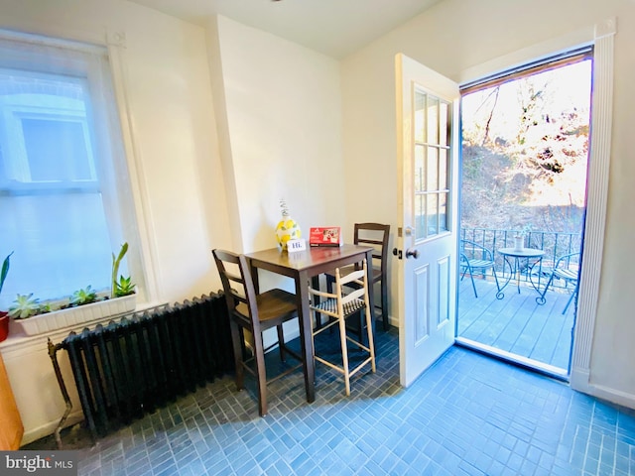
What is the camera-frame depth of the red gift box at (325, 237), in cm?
218.2
